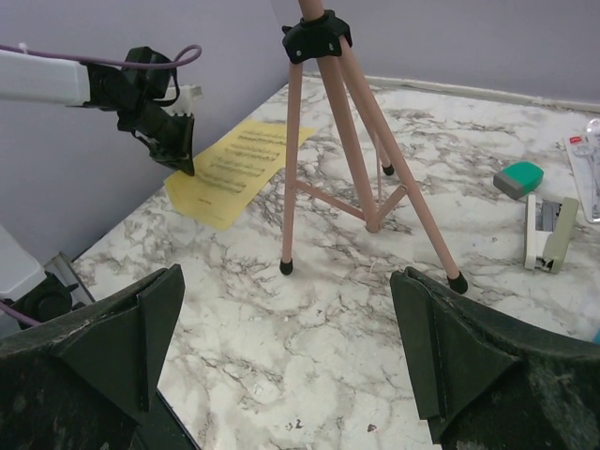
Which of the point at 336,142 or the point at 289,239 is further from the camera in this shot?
the point at 336,142

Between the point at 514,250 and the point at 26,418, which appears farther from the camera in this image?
the point at 514,250

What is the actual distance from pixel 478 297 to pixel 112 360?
42.1cm

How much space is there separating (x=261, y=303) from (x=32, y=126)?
1.764ft

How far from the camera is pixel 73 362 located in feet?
0.258

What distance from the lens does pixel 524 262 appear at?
0.421m

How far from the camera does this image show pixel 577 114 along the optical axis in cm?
56.5

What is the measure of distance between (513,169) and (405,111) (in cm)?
27.0

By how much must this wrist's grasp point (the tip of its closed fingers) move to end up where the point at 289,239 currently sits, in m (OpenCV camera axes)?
(-0.013, -0.004, 0.345)

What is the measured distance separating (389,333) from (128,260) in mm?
502

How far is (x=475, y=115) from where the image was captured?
0.642m

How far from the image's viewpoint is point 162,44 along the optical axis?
76.5 centimetres

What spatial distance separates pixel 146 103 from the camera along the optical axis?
1.867 ft

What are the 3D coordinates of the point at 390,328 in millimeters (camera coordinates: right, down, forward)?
(104, 120, 437)

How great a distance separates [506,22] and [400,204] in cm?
34.7

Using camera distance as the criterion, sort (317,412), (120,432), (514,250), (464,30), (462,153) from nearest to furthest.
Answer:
(120,432)
(317,412)
(514,250)
(462,153)
(464,30)

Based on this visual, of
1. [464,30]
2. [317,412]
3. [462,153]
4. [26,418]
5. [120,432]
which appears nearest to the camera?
[26,418]

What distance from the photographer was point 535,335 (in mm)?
77

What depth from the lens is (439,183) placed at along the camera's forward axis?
1.850 feet

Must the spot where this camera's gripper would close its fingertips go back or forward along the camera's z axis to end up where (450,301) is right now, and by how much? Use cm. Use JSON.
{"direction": "back", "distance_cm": 4.8}

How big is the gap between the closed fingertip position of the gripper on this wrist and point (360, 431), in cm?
30.3

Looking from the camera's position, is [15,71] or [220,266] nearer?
[15,71]

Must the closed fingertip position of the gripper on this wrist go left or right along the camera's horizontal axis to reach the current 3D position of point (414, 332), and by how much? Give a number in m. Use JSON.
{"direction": "right", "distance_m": 0.043}

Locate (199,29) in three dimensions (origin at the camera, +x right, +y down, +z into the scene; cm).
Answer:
(-23.0, -43.9, 80.7)

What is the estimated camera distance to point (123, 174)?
800 mm

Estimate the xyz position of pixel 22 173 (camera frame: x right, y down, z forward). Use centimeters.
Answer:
(-52.1, -10.0, 67.4)

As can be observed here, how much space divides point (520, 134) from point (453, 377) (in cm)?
60.2
